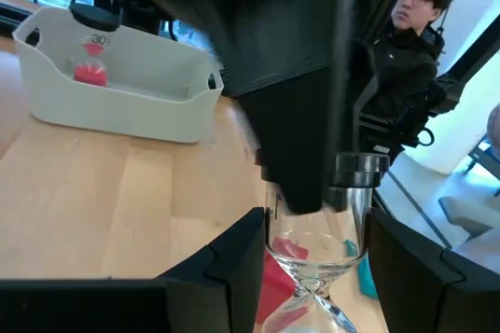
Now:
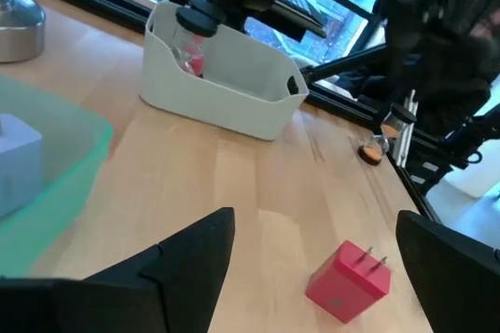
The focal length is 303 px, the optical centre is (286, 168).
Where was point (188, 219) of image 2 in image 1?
[79, 240]
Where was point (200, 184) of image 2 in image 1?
[99, 199]
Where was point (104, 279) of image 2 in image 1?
on the gripper
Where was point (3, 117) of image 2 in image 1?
out of view
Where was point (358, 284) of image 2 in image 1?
[267, 283]
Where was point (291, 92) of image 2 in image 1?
[212, 90]
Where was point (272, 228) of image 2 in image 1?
[187, 236]
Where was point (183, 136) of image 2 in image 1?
[83, 150]
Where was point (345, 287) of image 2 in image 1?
hidden
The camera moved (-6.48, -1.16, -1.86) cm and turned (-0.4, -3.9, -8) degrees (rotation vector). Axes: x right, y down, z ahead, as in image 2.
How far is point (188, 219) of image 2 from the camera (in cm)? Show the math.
Same point in image 1: (79, 240)
Lens distortion: small
Without the rotation = (79, 240) rotated by (0.4, 3.9, 8) degrees = (101, 208)
Shift in x = 101 − 188 = -87 px
Pixels from centre = 101 − 286 = -185 px
Depth = (focal length × move right − pixels from centre × move ahead) ÷ shift = (303 × (-6.48) − (-185) × (-1.86)) ÷ (-87) = (-1963.44 − 344.1) ÷ (-87) = -2307.54 ÷ (-87) = 26.5 cm
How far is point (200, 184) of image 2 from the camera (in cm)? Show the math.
Same point in image 1: (99, 199)
Lens distortion: small
Without the rotation = (99, 199) rotated by (0.4, 3.9, 8) degrees = (124, 172)
Shift in x = 124 − 200 = -76 px
Pixels from centre = 124 − 286 = -162 px
Depth = (focal length × move right − pixels from centre × move ahead) ÷ shift = (303 × (-6.48) − (-162) × (-1.86)) ÷ (-76) = (-1963.44 − 301.32) ÷ (-76) = -2264.76 ÷ (-76) = 29.8 cm
